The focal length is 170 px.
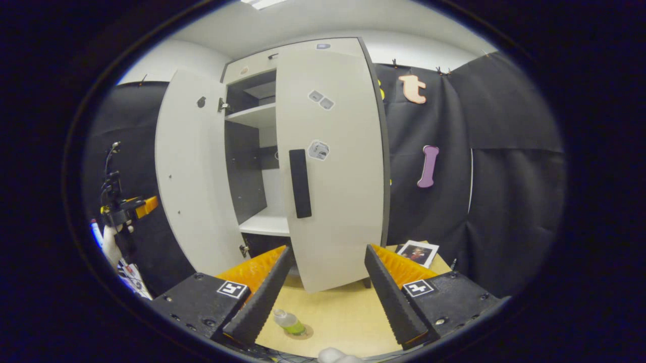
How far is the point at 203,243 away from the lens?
11.85 inches

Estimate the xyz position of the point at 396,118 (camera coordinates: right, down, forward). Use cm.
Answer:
(39.5, -40.7, 73.8)

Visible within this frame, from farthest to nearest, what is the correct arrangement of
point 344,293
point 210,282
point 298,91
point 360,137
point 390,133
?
point 390,133, point 344,293, point 360,137, point 298,91, point 210,282

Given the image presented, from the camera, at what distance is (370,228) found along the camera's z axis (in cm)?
36.7

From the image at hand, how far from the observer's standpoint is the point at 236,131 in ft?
1.543

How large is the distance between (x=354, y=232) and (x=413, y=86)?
3.131 ft

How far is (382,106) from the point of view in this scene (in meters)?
0.318

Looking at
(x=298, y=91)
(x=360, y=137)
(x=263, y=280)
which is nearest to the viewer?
(x=263, y=280)

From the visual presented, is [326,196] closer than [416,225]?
Yes

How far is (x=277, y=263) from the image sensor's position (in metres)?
0.111

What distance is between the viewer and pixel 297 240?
30.9 centimetres

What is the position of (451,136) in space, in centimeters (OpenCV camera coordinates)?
(76.5, -33.2, 69.3)

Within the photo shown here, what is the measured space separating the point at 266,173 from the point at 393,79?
0.908 meters

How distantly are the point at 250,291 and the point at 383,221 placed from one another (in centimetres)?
37.1

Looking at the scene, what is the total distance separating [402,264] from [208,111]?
53.0 cm

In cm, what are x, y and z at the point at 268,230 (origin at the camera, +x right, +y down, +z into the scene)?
(-17.2, 16.0, 47.1)

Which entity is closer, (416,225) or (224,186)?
(224,186)

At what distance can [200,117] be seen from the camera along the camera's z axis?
290 millimetres

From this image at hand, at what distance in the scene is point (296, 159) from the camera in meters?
0.268

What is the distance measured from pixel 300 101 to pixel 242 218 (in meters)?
0.463

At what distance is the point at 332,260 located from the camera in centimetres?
35.0

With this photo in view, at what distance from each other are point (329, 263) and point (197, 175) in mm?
409

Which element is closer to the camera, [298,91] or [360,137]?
[298,91]
